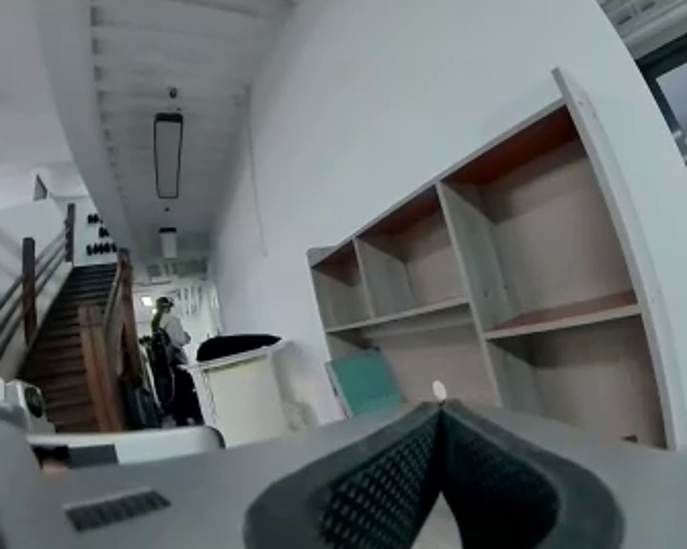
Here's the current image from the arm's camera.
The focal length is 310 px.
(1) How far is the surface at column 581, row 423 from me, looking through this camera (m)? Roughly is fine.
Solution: 0.42 meters.
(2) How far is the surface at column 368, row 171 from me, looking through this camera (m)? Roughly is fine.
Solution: 0.92 meters.
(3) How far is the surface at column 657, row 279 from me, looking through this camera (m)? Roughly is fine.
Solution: 0.29 meters.
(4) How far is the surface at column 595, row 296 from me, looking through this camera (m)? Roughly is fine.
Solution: 0.39 meters.
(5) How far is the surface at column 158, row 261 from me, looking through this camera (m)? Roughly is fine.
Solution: 4.40 meters.
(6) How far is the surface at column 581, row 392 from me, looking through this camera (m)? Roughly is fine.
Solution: 0.42 meters.
